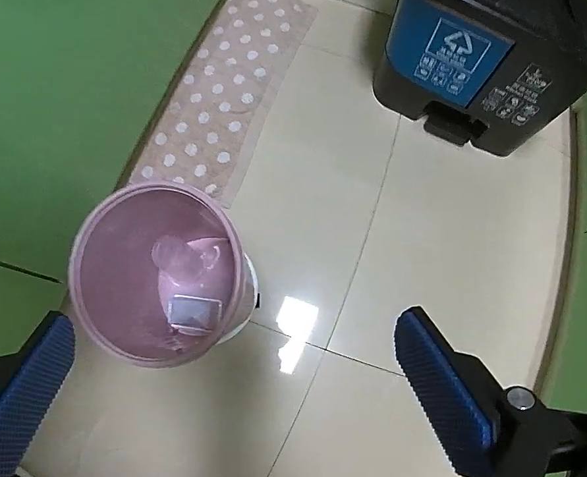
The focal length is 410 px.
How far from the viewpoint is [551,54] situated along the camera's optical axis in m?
0.472

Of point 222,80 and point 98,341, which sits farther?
point 222,80

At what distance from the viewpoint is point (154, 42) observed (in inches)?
23.73

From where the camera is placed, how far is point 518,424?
0.068m

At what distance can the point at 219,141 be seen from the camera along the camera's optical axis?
773 mm

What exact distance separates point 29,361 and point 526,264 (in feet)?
2.874

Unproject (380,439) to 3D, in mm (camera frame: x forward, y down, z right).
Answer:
(665, 364, 168)

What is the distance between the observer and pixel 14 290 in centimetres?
47.1

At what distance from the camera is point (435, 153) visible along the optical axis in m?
0.796

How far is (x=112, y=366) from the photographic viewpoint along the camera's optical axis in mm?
659

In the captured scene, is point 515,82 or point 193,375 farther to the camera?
point 193,375

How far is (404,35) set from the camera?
23.93 inches

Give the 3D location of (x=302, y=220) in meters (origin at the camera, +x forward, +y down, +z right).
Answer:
(0.748, -0.033, 0.016)

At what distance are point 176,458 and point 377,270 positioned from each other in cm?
49.8

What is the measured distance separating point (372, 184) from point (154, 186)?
0.455 metres

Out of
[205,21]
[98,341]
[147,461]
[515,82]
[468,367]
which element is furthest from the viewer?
[205,21]

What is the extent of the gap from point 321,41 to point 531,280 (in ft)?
2.291
